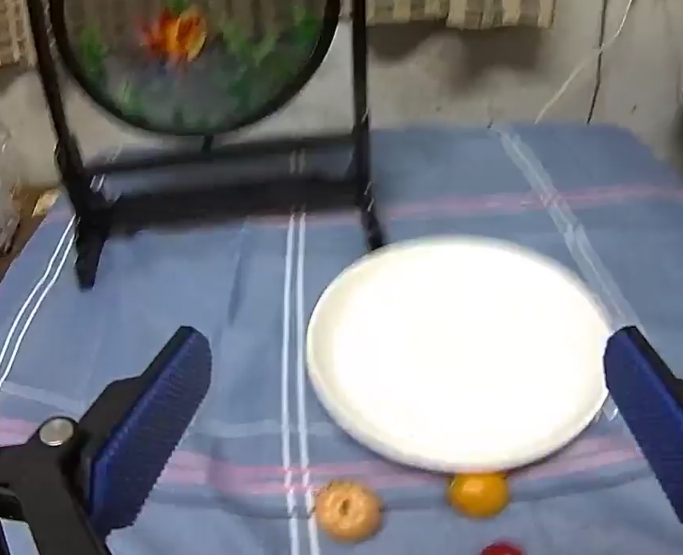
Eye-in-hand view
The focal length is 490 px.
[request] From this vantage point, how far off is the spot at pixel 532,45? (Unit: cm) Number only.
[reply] 104.9
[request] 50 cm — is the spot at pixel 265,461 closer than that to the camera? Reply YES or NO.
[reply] YES
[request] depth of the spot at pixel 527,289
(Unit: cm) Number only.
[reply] 44.9
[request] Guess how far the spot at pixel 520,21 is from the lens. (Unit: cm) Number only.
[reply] 90.8
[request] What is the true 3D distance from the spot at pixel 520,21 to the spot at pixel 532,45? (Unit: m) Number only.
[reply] 0.165
